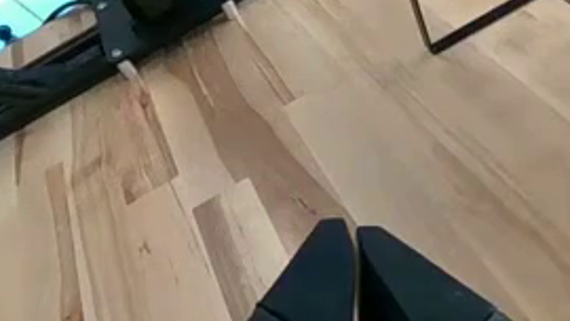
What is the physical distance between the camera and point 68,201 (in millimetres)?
526

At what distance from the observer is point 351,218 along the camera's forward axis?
15.92 inches

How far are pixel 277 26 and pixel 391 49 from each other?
122 millimetres

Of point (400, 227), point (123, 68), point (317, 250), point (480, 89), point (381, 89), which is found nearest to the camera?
point (317, 250)

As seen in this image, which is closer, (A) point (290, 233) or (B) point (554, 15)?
(A) point (290, 233)

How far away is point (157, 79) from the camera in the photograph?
598 millimetres

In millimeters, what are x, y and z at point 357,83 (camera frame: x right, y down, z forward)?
(53, -55, 486)

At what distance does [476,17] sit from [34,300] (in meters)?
0.36

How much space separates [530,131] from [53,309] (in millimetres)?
320

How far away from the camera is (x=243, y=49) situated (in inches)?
22.68

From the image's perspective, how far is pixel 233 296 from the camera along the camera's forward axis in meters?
0.40

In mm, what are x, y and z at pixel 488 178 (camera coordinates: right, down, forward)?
(115, 10, 383)

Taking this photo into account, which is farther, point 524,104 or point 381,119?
point 381,119

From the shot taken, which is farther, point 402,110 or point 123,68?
point 123,68

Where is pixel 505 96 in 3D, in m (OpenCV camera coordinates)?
(0.138, -0.040, 0.421)

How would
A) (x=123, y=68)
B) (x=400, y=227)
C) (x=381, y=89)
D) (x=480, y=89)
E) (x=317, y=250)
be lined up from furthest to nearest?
1. (x=123, y=68)
2. (x=381, y=89)
3. (x=480, y=89)
4. (x=400, y=227)
5. (x=317, y=250)

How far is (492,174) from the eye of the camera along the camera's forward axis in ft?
1.26

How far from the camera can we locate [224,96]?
0.54 meters

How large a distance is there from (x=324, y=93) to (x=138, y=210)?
156 millimetres

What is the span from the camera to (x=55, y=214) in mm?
522

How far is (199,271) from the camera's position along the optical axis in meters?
0.42

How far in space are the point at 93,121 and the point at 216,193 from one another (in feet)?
0.59

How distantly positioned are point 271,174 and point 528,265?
7.16 inches
